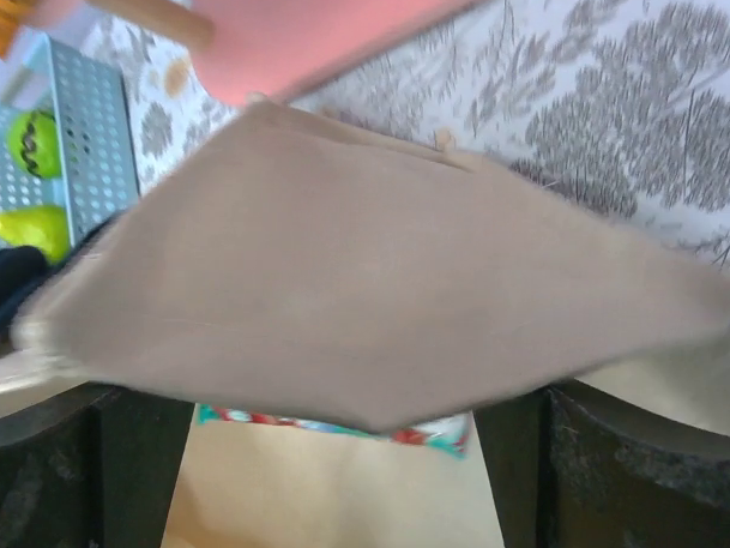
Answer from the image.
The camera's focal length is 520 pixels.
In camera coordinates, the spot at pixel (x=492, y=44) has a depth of thirty-three centimetres.
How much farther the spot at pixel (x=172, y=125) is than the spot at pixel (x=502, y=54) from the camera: twenty centimetres.
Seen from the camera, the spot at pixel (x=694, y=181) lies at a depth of twenty-six centimetres.
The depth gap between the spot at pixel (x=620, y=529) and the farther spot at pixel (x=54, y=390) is three centimetres.
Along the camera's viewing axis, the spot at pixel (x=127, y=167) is fifty-four centimetres out.
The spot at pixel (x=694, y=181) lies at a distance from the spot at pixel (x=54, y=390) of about twenty-nine centimetres.
